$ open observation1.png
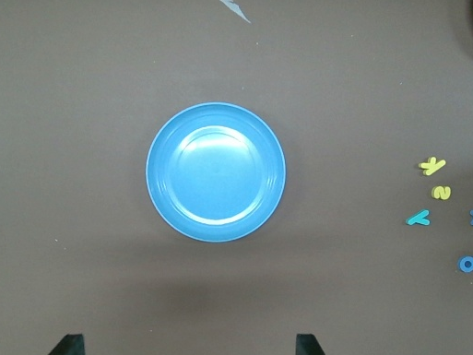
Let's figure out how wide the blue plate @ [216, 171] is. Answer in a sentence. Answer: I'd say 19.9 cm.
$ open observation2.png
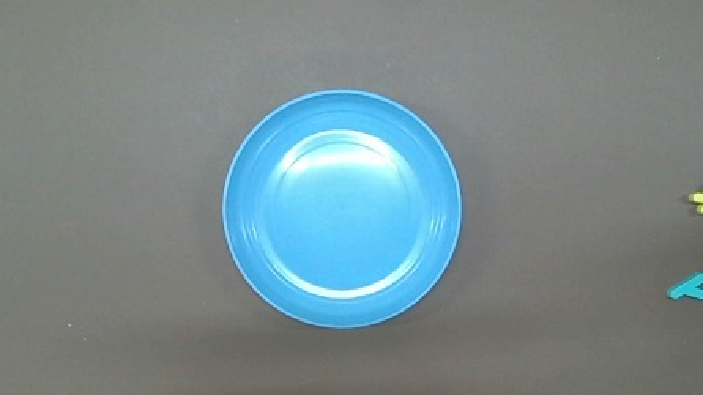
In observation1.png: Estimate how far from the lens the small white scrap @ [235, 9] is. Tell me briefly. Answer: Estimated at 50.2 cm.
